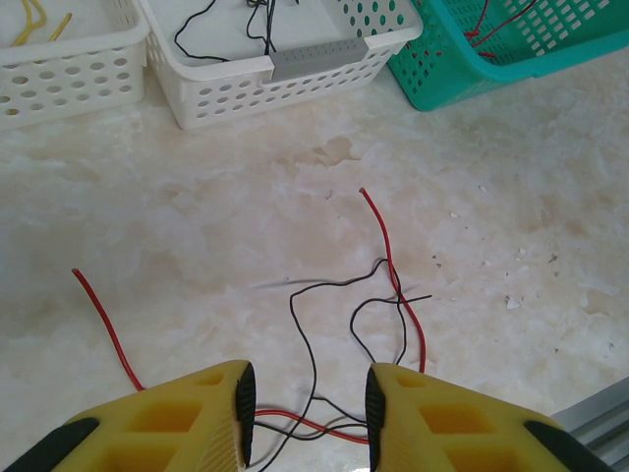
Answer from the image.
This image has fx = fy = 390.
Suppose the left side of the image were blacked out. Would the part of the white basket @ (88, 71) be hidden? yes
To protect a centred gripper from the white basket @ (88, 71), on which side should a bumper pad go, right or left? left
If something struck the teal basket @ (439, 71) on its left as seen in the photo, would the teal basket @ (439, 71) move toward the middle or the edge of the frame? the edge
